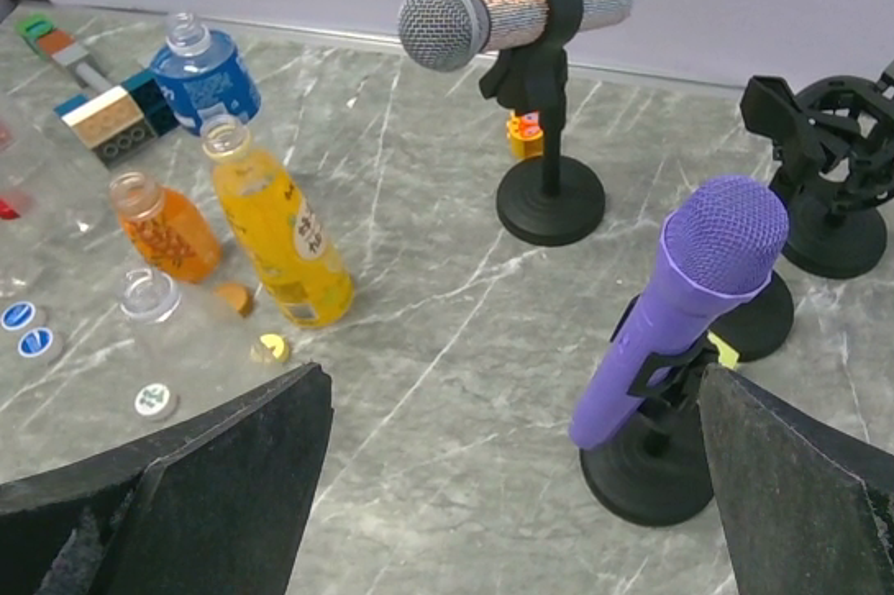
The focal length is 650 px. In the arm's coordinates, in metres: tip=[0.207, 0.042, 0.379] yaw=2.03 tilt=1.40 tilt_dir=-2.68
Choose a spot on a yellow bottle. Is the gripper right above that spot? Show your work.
Yellow bottle: pixel (274, 223)
Spot straight below the gripper: (551, 573)
Error right in the picture ~ -0.197 m
Error up in the picture ~ 0.219 m
Picture right, in the arm's axes = (cos(yaw), sin(yaw)) = (cos(2.03), sin(2.03)) = (-0.443, 0.896)
Picture up, in the arm's axes = (-sin(yaw), cos(yaw)) = (-0.896, -0.443)
Move = error right * picture right + error up * picture up = -0.197 * (-0.443, 0.896) + 0.219 * (-0.896, -0.443) = (-0.109, -0.274) m
Goal = tip + move = (0.207, 0.042) + (-0.109, -0.274) = (0.098, -0.232) m
Distance to move = sqrt((-0.109)**2 + (-0.274)**2) = 0.295 m
Lined up (within 0.02 m)? 0.295 >= 0.02, so no
